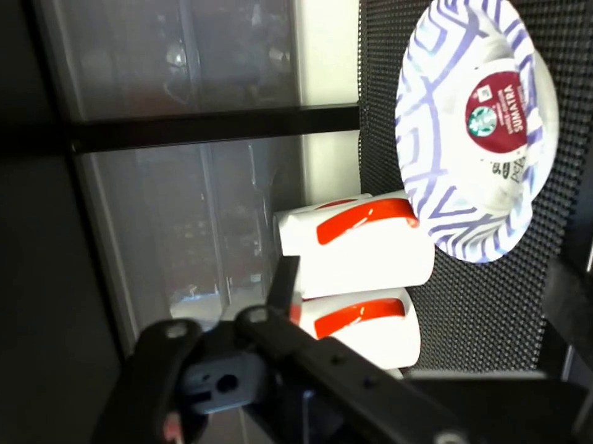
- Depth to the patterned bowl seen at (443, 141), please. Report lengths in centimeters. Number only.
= 29.2
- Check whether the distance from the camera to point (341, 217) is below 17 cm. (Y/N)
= N.
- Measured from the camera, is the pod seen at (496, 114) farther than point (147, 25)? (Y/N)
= N.
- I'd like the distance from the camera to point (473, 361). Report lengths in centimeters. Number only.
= 32.7
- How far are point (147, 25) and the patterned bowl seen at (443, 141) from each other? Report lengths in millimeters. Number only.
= 291
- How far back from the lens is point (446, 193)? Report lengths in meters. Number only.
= 0.295
